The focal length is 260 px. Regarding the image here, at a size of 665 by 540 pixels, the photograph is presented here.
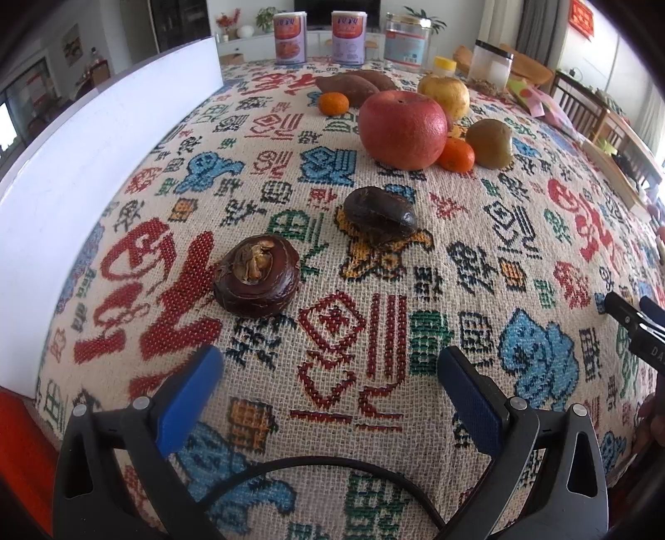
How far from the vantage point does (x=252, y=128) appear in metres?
0.22

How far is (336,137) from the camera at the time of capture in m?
0.20

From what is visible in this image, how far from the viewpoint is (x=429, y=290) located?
126 millimetres

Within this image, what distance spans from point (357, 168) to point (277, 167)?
0.06 meters

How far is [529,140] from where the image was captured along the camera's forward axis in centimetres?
24.6

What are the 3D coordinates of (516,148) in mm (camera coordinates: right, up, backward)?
(231, 155, -225)

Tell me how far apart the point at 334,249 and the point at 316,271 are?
0.057 ft

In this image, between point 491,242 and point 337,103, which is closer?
point 491,242

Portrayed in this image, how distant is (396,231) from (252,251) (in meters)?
0.07

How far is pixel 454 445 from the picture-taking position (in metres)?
0.09

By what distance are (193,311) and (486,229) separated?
0.19 meters

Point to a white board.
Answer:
[83,166]

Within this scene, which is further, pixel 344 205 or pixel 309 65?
pixel 309 65

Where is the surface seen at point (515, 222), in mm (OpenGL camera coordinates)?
(143, 41, -157)

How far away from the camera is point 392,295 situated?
12.6 centimetres

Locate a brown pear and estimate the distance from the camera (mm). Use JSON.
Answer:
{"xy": [489, 143], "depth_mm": 165}

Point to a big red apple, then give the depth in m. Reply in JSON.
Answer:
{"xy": [402, 130], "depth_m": 0.141}

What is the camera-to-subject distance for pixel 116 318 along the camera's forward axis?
11.5cm

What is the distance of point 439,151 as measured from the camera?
0.15m

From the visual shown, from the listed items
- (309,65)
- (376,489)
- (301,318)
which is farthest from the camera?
(309,65)

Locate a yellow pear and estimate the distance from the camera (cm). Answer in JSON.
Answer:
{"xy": [444, 95], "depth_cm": 20.7}
